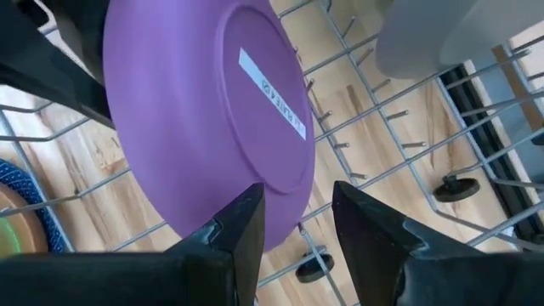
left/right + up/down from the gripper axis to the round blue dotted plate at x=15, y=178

304 mm to the left, 83 mm down

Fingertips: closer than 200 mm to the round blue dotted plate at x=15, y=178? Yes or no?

no

